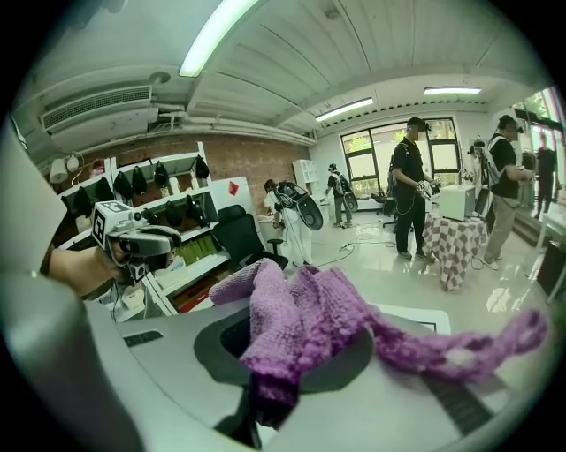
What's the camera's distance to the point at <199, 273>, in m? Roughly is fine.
Close to 1.4 meters.
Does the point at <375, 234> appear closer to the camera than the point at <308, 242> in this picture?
No.
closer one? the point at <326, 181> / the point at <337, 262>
The point at <337, 262> is nearer the lens.
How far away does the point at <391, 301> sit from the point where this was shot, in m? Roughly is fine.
1.1 meters.
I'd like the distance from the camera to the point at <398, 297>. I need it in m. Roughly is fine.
Estimated at 1.1 meters.
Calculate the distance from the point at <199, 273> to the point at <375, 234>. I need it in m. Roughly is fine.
Just about 3.2 meters.
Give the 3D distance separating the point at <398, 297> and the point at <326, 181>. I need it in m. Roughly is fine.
It's about 4.4 meters.
